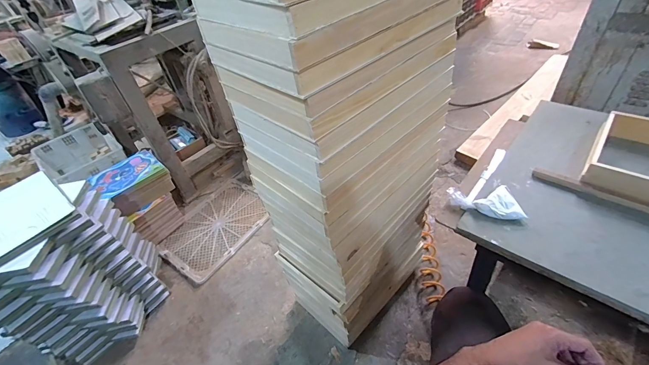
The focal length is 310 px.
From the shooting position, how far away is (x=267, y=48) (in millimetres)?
394

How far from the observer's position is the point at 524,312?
3.168 feet

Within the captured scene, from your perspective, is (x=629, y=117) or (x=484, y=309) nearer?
(x=484, y=309)

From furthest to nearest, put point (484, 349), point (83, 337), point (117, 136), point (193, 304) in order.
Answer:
1. point (117, 136)
2. point (193, 304)
3. point (83, 337)
4. point (484, 349)

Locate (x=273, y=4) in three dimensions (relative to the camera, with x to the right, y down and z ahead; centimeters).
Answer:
(-5.6, -19.5, 34.1)

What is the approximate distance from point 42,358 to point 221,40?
4.024 ft

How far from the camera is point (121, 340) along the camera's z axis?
1034 millimetres

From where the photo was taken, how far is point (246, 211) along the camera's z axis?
4.615 ft

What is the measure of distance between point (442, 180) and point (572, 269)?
872 millimetres

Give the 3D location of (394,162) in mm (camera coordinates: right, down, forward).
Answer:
(142, -41, 631)

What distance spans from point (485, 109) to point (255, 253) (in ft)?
4.902

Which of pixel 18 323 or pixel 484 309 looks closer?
pixel 484 309

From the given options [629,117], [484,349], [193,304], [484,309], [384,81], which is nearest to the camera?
[484,349]

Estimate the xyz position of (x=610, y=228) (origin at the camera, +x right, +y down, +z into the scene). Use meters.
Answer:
(0.568, 0.092, 0.610)

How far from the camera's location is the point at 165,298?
3.728ft

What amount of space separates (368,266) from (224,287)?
667 millimetres

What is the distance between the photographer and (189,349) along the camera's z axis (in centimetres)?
101.7

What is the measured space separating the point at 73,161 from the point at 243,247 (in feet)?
4.439

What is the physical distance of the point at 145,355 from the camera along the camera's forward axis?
39.92 inches

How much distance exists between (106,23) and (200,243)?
2.855 feet

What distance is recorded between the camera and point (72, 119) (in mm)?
2264

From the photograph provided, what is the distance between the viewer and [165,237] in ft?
4.407

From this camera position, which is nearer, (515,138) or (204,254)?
(515,138)
